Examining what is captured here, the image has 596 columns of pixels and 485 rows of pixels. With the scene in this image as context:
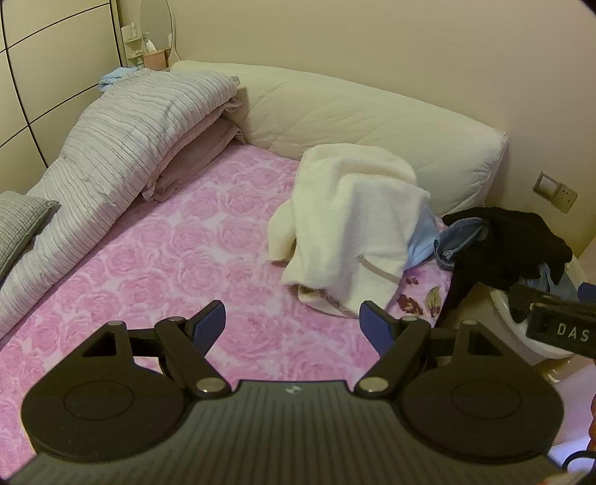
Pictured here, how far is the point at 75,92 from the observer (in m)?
1.23

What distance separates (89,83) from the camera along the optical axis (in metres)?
1.28

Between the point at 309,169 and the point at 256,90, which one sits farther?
the point at 256,90

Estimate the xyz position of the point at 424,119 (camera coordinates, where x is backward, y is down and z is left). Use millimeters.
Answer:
(-662, -340, -365)

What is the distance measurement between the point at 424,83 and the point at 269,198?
617 millimetres

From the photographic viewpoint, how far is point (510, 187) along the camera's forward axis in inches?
28.63

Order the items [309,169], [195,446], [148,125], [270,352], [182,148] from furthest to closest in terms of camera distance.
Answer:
1. [182,148]
2. [148,125]
3. [309,169]
4. [270,352]
5. [195,446]

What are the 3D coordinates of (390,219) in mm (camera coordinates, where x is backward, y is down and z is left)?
(-548, -46, -200)

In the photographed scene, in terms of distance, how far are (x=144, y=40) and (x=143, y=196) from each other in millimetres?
1295

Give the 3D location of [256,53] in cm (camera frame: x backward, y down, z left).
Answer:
(-96.3, -78.2, 15.2)

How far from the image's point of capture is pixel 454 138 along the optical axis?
62.7 cm

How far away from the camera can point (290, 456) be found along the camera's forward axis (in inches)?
1.61

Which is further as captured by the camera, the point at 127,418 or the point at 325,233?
the point at 325,233

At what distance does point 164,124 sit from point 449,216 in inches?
33.99

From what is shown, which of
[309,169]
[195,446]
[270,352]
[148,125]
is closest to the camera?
[195,446]

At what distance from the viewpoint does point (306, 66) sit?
2.928ft

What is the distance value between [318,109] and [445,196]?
0.46 metres

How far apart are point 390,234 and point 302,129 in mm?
490

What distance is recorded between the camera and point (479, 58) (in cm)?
54.8

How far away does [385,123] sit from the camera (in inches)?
27.92

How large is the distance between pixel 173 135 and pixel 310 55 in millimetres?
568

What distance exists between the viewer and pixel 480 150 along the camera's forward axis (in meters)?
0.60

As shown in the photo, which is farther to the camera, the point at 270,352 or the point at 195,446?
the point at 270,352
